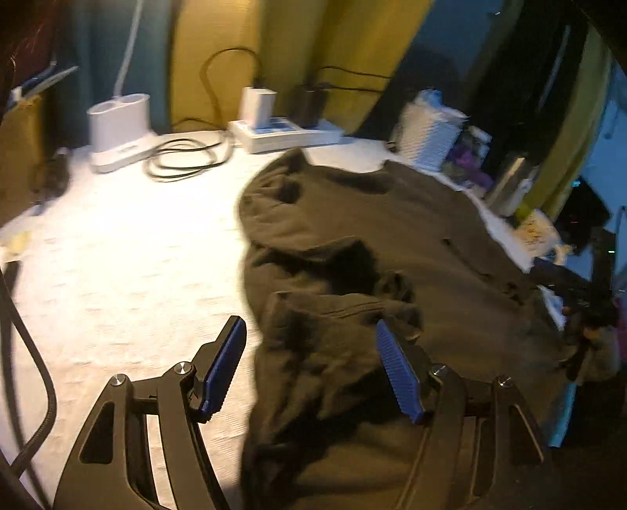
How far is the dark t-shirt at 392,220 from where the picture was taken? ~11.0 inches.
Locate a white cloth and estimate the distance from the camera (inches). 118,255, 5.9 inches
